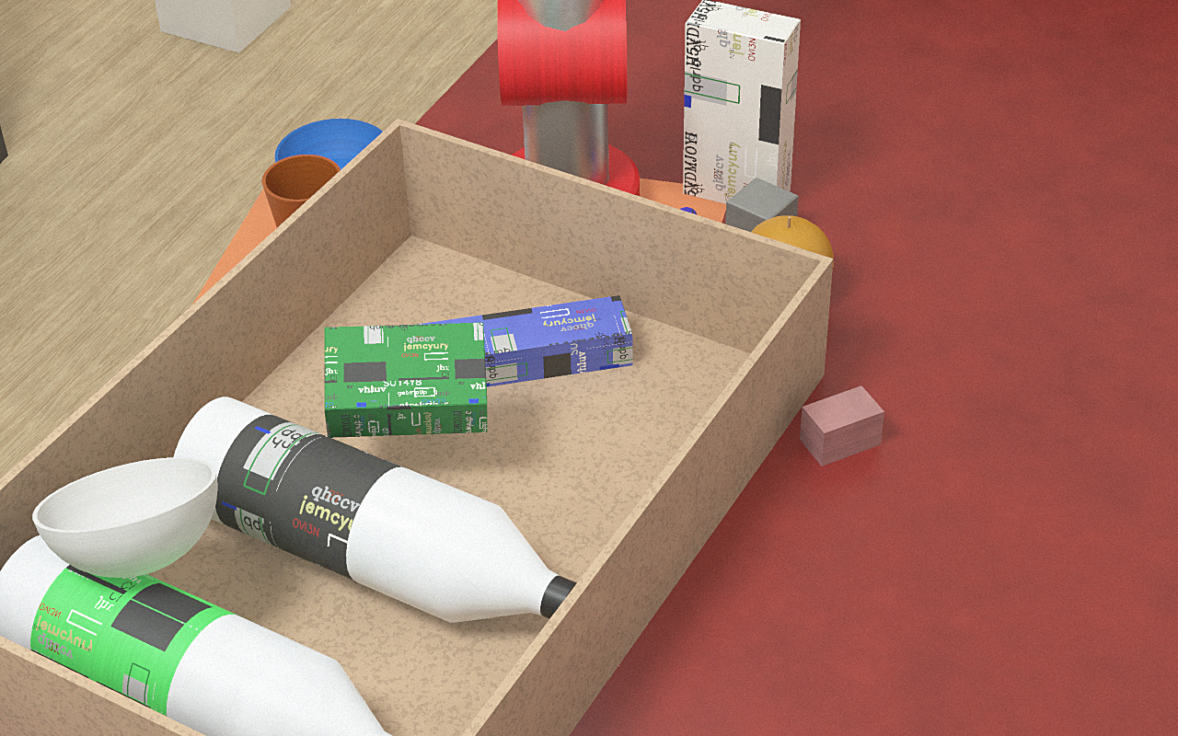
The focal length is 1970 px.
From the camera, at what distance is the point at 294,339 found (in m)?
1.61

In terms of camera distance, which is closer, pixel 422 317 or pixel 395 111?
pixel 422 317

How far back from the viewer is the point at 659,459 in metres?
1.51

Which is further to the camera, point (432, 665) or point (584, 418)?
point (584, 418)

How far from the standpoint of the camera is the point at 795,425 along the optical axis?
5.056 feet

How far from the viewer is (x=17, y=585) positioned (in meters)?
1.32

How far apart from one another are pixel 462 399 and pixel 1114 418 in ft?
1.70

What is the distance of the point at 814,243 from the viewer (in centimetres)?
160.8

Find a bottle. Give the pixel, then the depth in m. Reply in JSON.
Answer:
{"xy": [368, 517], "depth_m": 1.360}

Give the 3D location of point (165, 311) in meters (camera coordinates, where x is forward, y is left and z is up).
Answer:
(2.800, 0.603, 0.081)

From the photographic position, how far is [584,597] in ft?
4.14

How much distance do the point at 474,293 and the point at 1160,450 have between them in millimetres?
572

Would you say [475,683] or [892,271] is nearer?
[475,683]

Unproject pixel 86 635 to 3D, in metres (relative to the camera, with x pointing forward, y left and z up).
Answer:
(1.290, 0.329, -0.175)

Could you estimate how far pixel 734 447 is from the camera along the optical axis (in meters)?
1.44

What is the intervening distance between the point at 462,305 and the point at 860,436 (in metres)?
0.36

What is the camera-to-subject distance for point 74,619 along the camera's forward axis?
1296 millimetres

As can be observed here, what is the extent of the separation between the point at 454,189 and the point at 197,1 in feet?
5.74
